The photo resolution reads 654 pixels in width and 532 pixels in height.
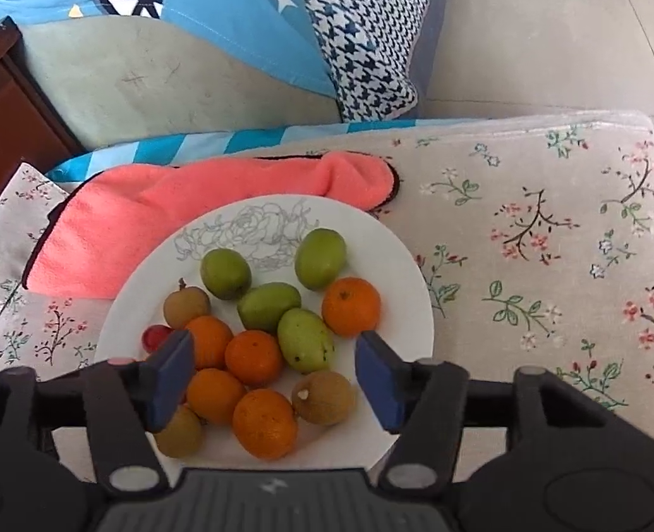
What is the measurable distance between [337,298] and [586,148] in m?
0.207

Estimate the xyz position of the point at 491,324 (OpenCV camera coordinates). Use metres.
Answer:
(0.089, 0.032, 0.244)

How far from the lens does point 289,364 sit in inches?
9.76

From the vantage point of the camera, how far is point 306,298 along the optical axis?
27.5 cm

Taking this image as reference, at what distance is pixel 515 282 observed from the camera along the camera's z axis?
25.3cm

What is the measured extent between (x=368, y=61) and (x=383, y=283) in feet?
0.932

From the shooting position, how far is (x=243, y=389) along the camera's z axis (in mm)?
232

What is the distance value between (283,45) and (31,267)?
268 millimetres

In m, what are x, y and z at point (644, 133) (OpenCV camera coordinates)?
(0.240, -0.091, 0.281)

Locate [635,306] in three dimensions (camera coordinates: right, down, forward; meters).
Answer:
(0.174, 0.026, 0.222)

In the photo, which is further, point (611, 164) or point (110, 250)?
point (110, 250)

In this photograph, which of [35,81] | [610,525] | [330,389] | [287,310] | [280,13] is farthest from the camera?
[35,81]

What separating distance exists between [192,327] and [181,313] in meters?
0.017

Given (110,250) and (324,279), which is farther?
(110,250)

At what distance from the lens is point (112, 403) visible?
74 millimetres

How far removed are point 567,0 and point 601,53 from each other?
0.257 m

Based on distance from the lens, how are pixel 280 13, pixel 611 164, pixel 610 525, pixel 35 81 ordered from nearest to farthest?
pixel 610 525 < pixel 611 164 < pixel 280 13 < pixel 35 81

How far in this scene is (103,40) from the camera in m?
0.357

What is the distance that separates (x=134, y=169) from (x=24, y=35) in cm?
21.1

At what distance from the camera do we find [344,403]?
0.213 meters

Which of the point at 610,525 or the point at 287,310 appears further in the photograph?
the point at 287,310

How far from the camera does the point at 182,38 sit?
33.8 centimetres

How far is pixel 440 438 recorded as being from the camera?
0.231 ft
